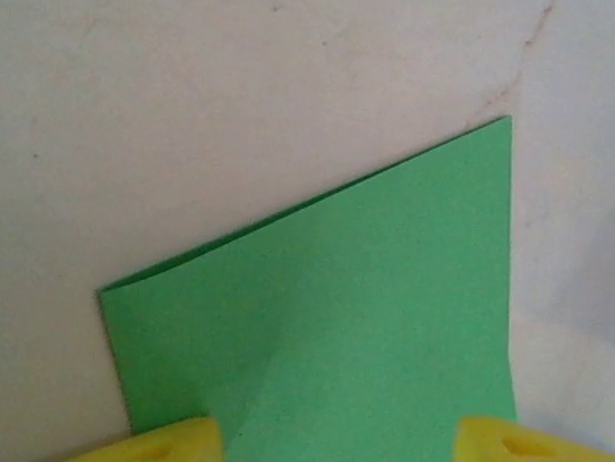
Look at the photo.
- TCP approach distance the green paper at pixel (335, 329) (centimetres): 2.2
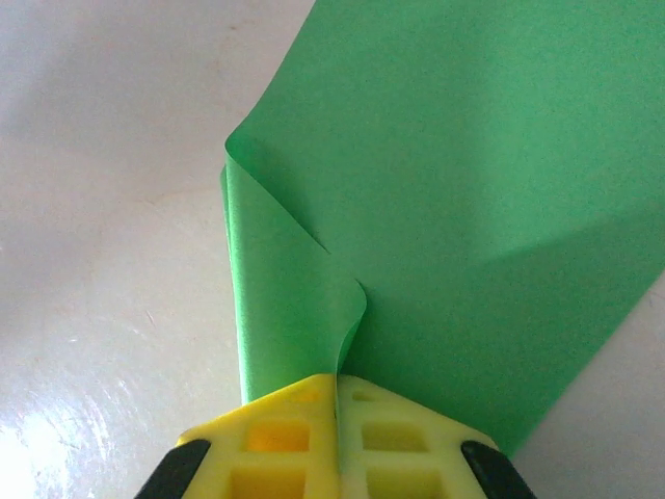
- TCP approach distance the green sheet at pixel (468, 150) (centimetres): 2.0
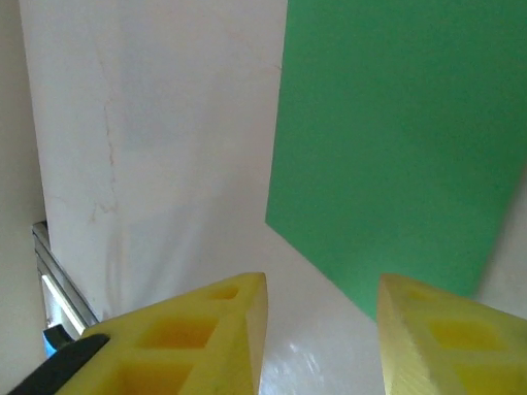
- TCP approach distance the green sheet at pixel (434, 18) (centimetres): 5.6
